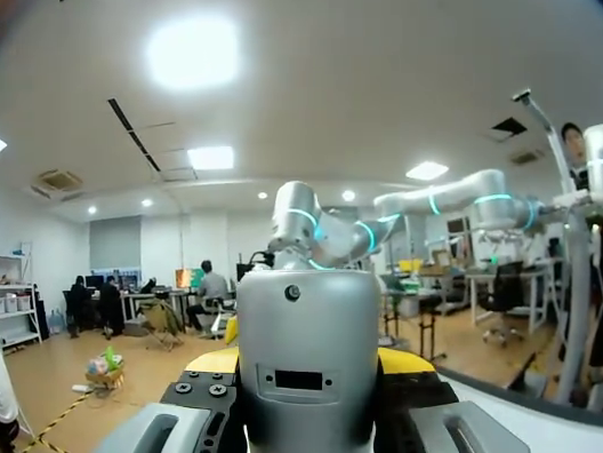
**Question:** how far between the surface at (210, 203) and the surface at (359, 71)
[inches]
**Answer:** Close to 151.4 inches.

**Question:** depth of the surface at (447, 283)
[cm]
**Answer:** About 400.0 centimetres from the camera.

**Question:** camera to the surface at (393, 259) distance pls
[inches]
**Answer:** Approximately 186.0 inches.

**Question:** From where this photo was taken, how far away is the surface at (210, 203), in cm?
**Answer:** Depth: 467.9 centimetres.

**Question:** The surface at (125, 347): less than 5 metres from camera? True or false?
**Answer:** true

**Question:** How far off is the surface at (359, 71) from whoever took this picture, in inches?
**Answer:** The depth is 67.9 inches.

